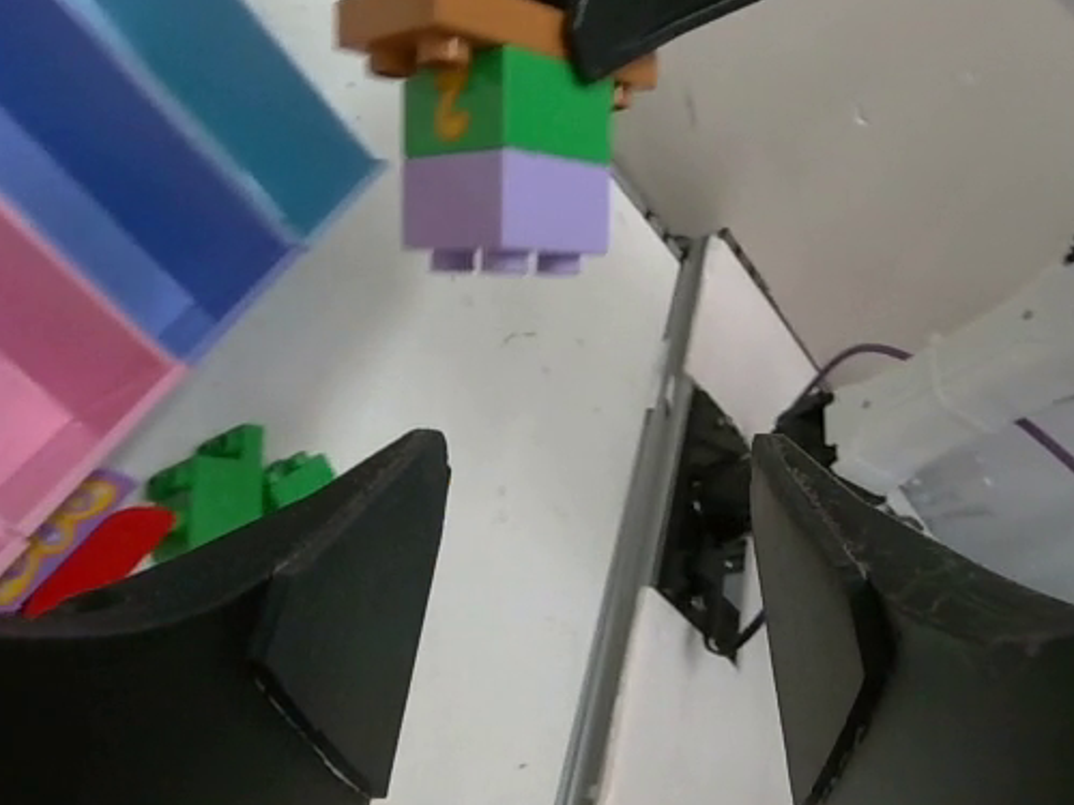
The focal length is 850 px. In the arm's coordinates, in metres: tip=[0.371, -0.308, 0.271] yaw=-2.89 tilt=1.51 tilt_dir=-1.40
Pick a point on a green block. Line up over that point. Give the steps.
Green block: at (518, 99)
Where the gripper would land: (7, 660)
Offset right in the image ≈ -0.031 m, ignoring height (the point only appears right of the landing spot because of the viewpoint)
Offset up in the image ≈ 0.062 m
Image right, in the arm's axes = (cos(yaw), sin(yaw)) = (cos(-2.89), sin(-2.89)) = (-0.969, -0.249)
Image up, in the arm's axes = (-sin(yaw), cos(yaw)) = (0.249, -0.969)
Move = offset right · image right + offset up · image up = -0.031 · (-0.969, -0.249) + 0.062 · (0.249, -0.969) = (0.045, -0.052) m
New position = tip + move = (0.371, -0.308) + (0.045, -0.052) = (0.416, -0.360) m
Distance to move = √(0.045² + (-0.052)²) = 0.069 m
Already lined up (within 0.02 m)? 0.069 ≥ 0.02, so no
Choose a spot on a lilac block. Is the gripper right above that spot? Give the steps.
Lilac block: at (514, 207)
Where the gripper would land: (7, 660)
Offset right in the image ≈ -0.020 m, ignoring height (the point only appears right of the landing spot because of the viewpoint)
Offset up in the image ≈ 0.045 m
Image right, in the arm's axes = (cos(yaw), sin(yaw)) = (cos(-2.89), sin(-2.89)) = (-0.969, -0.249)
Image up, in the arm's axes = (-sin(yaw), cos(yaw)) = (0.249, -0.969)
Move = offset right · image right + offset up · image up = -0.020 · (-0.969, -0.249) + 0.045 · (0.249, -0.969) = (0.031, -0.039) m
New position = tip + move = (0.371, -0.308) + (0.031, -0.039) = (0.402, -0.347) m
Distance to move = √(0.031² + (-0.039)²) = 0.050 m
Lined up (within 0.02 m)? 0.050 ≥ 0.02, so no
